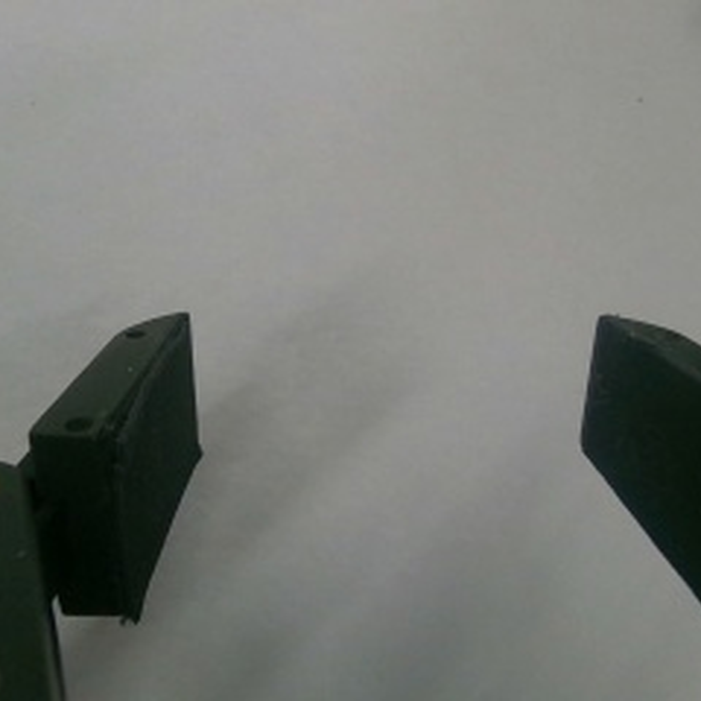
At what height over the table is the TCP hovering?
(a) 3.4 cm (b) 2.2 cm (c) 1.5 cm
(a)

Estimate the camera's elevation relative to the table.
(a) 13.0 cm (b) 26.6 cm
(a)

